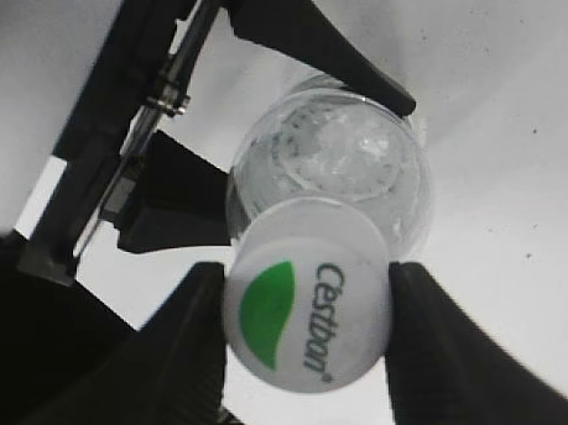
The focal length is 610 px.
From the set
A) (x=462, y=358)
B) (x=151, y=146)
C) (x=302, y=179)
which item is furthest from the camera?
(x=151, y=146)

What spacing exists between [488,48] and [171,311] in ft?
0.656

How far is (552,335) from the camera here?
0.283m

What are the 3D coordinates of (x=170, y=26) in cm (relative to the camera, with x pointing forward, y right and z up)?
(16.2, -3.0, 5.0)

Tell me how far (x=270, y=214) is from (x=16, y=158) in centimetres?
4.6

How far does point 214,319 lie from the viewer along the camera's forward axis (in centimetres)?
10.7

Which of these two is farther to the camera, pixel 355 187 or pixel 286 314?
pixel 355 187

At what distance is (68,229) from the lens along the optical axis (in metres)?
0.204

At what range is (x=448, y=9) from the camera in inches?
9.66

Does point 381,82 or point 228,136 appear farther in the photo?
point 228,136

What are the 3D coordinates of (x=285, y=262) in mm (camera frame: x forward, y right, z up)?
(106, 0, -9)

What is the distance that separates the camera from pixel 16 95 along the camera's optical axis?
102 mm

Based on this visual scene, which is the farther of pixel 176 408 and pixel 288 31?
pixel 288 31

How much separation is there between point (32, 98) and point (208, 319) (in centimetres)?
4.7

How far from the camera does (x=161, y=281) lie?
0.308 m

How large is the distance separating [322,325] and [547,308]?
209 millimetres

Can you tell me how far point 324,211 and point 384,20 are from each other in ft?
0.525

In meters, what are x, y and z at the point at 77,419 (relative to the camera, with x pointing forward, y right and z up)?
(0.073, -0.024, -0.024)

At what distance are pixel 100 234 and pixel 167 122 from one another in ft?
0.218

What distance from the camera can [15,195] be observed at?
0.372ft

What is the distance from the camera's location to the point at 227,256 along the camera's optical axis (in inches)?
11.70

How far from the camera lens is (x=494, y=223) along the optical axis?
27.1cm

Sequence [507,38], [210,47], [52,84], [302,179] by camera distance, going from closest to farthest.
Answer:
[52,84]
[302,179]
[507,38]
[210,47]
